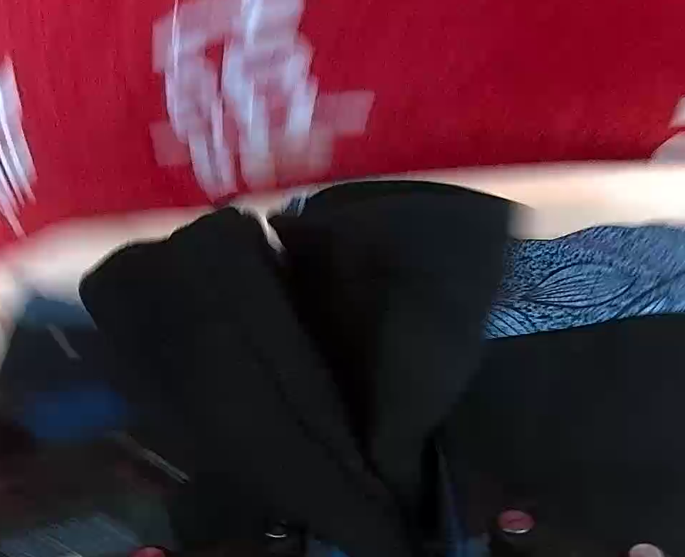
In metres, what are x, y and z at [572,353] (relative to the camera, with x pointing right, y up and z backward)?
(0.077, -0.024, -0.131)

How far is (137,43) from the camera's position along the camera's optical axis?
253 millimetres

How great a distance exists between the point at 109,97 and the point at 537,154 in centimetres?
30.9

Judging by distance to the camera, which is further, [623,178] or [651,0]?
[623,178]

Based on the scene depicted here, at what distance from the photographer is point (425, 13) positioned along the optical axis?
18.6 cm

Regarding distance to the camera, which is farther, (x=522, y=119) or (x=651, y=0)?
(x=522, y=119)

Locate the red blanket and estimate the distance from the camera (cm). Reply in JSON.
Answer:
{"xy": [401, 23], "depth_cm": 19.3}

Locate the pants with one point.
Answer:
(330, 358)

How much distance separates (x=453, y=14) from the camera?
182 mm

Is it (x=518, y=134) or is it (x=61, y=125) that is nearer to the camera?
(x=518, y=134)

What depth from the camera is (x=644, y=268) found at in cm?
13.4

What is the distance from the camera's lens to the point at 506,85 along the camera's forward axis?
0.659 feet

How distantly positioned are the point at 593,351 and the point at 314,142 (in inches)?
7.79

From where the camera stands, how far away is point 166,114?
289 millimetres

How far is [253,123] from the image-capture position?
0.264 meters

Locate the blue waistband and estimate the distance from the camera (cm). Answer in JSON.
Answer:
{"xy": [600, 280], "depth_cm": 13.8}

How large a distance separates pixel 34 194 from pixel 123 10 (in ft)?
0.791

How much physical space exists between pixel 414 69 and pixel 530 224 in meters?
0.102

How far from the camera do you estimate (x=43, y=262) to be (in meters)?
0.401

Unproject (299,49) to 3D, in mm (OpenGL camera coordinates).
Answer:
(-27, 128, -219)
